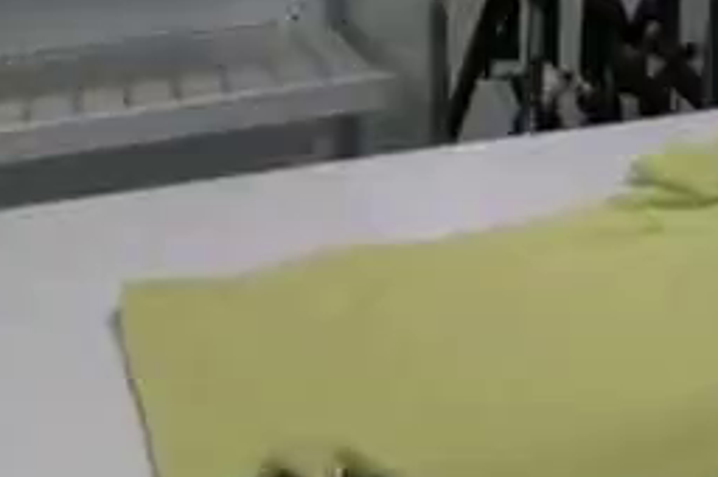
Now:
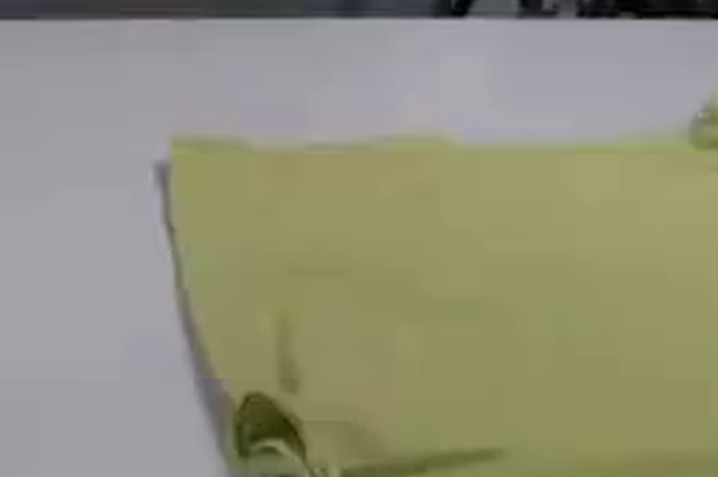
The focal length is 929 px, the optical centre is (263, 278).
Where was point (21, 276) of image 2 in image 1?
out of view
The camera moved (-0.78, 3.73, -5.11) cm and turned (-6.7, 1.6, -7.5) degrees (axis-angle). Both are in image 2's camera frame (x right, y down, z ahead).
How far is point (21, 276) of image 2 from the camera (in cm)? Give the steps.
Same point in image 1: out of view, so can't triangulate
Depth: about 33.8 cm
